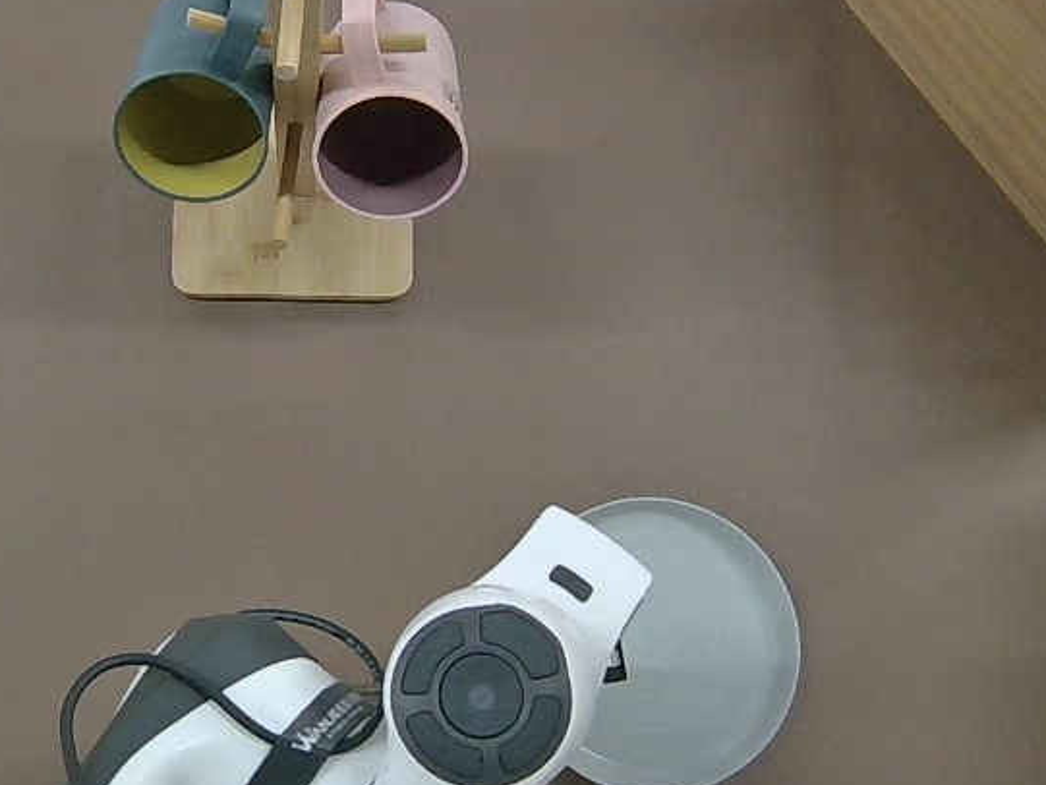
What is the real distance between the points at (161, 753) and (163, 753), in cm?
0.1
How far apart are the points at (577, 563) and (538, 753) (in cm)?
16.9
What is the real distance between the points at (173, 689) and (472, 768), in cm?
13.4
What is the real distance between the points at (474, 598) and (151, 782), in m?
0.149
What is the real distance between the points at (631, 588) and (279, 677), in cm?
19.1
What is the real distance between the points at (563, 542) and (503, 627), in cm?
15.3
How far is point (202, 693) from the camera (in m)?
0.561
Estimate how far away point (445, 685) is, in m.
0.513
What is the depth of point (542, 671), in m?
0.514
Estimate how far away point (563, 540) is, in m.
0.665
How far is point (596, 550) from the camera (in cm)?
66.3
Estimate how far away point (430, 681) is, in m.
0.514
